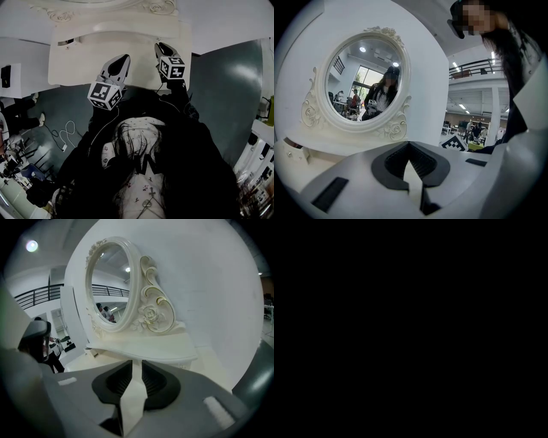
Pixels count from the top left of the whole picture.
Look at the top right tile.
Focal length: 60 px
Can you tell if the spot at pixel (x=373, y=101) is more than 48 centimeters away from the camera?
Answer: no
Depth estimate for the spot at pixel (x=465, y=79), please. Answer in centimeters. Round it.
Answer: 197 centimeters
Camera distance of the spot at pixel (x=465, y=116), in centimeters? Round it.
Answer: 469 centimeters
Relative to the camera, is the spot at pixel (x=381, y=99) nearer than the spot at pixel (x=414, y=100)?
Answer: yes
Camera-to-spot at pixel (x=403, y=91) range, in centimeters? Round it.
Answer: 39 centimeters
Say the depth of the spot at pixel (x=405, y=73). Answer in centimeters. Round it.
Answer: 39 centimeters
